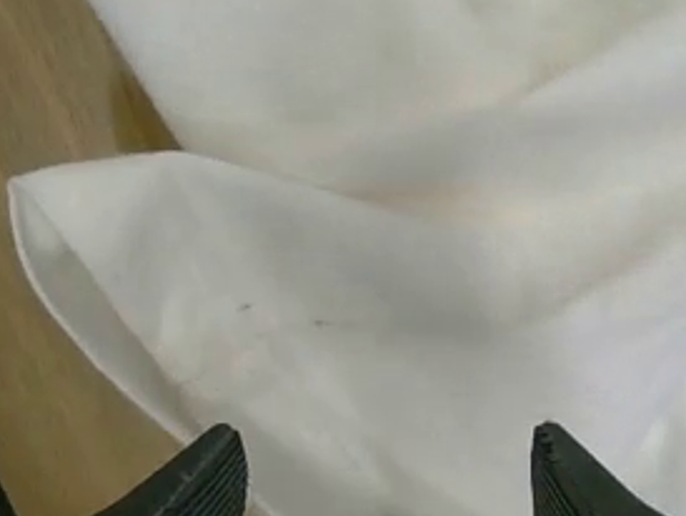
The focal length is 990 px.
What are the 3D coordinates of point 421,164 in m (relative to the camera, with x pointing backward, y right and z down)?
(-0.194, 0.016, -0.018)

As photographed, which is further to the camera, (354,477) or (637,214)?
(354,477)

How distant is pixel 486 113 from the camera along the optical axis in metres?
0.19

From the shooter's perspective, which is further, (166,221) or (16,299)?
(16,299)

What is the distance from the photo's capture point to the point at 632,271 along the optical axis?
7.71 inches

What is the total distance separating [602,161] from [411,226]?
0.129 ft

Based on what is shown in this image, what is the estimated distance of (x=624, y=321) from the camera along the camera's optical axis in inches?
7.97

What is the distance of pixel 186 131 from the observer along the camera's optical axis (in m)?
0.19

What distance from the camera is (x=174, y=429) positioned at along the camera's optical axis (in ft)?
0.65

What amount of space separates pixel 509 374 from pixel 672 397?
0.04 m

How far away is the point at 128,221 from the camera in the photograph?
0.584 ft

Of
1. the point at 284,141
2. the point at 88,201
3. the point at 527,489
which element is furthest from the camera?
the point at 527,489

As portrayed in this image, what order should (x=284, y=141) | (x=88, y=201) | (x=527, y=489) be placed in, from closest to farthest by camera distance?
(x=88, y=201)
(x=284, y=141)
(x=527, y=489)

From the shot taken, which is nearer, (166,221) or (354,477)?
(166,221)

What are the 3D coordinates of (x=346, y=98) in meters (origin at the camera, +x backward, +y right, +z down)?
(-0.191, 0.001, -0.030)

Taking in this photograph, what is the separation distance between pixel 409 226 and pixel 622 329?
1.99 inches

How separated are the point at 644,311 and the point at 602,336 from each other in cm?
1.0

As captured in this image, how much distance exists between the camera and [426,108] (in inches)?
7.47

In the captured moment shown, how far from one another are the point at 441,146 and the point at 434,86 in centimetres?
1.2

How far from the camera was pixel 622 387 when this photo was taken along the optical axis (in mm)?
211

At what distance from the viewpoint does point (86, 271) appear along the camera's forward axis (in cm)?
17.9

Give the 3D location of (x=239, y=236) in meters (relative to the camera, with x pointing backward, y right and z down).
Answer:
(-0.187, -0.019, -0.004)
